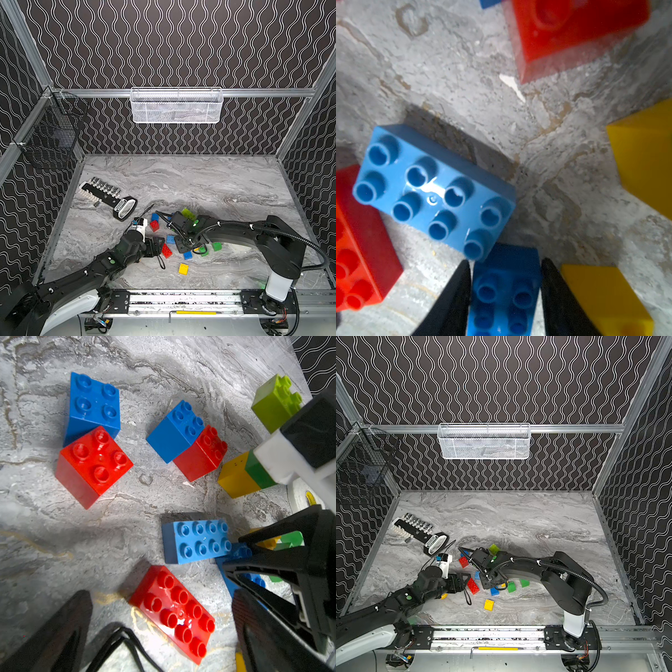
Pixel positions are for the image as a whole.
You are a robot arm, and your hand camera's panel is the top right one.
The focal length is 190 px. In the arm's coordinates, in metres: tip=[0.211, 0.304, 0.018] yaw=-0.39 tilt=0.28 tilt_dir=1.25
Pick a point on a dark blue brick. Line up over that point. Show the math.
Dark blue brick: pixel (504, 296)
Where the gripper would land: (508, 272)
Error right in the image: about -0.002 m
Error up in the image: about -0.004 m
Image right, in the arm's axes = (cos(yaw), sin(yaw)) = (cos(-0.39), sin(-0.39)) = (0.925, -0.380)
Image up, in the arm's axes = (-sin(yaw), cos(yaw)) = (0.380, 0.925)
Move = error right * image right + error up * image up = -0.002 * (0.925, -0.380) + (-0.004) * (0.380, 0.925) = (-0.003, -0.003) m
Target = tip + move = (0.211, 0.304) + (-0.003, -0.003) = (0.208, 0.301) m
Length of the move = sqrt((-0.003)^2 + (-0.003)^2) = 0.004 m
Already lined up (within 0.02 m)? 0.004 < 0.02, so yes
